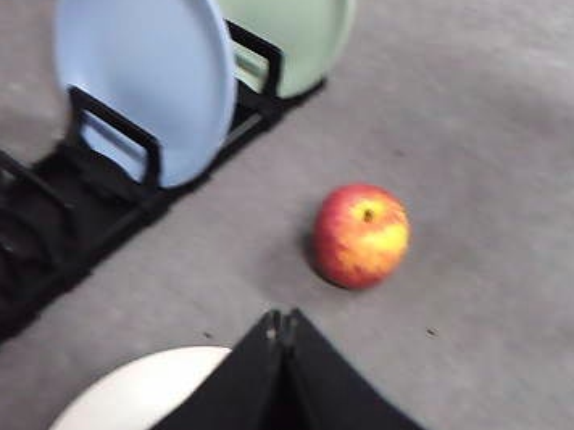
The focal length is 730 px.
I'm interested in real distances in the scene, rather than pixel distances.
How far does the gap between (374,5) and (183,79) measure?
32.3 cm

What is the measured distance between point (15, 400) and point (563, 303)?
1.336 ft

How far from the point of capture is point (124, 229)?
0.58 m

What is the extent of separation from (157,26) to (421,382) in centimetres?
33.9

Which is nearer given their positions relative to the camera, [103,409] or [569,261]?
[103,409]

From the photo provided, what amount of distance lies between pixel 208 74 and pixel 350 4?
0.14 m

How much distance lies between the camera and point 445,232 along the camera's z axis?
61.1cm

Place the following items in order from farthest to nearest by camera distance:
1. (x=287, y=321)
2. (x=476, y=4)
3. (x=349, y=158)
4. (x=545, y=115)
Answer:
(x=476, y=4), (x=545, y=115), (x=349, y=158), (x=287, y=321)

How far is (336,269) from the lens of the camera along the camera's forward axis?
1.774ft

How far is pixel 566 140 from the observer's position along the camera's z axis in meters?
0.68

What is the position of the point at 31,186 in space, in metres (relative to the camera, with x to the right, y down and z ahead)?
(-0.189, -0.022, 0.542)

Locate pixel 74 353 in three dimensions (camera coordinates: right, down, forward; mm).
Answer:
(-152, 99, 530)

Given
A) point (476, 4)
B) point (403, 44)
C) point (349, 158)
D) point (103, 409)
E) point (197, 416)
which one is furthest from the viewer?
point (476, 4)

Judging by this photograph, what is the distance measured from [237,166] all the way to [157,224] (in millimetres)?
93

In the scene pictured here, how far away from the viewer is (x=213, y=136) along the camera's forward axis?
0.55 metres

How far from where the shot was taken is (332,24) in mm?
634

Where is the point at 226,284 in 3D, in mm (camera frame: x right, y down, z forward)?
(-47, 54, 570)

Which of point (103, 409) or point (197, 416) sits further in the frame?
point (103, 409)

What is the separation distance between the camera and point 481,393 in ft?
1.71

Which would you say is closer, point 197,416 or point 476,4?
point 197,416

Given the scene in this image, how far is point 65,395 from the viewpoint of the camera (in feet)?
1.67

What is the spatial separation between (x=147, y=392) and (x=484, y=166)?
35.6 centimetres

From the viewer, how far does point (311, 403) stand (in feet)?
0.32
